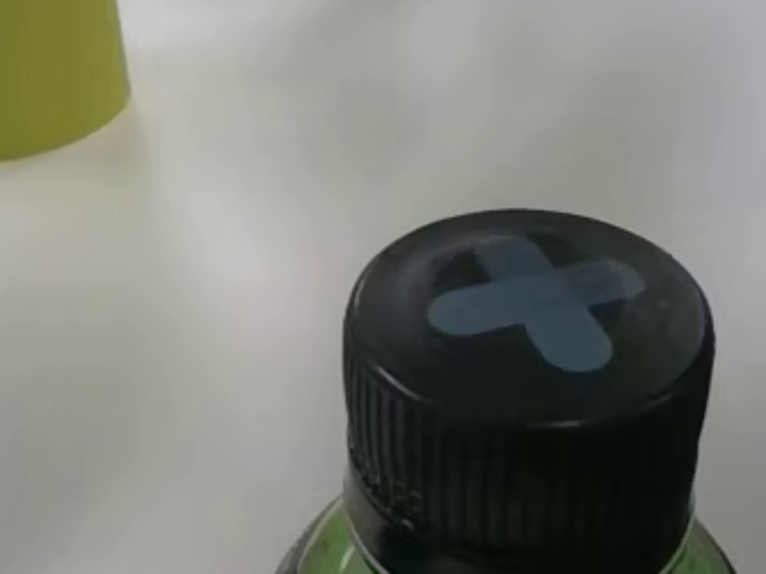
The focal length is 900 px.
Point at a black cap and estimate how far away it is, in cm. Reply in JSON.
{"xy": [506, 417], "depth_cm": 6.3}
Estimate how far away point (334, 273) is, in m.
0.435
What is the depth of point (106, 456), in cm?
34.3
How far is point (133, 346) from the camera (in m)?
0.391
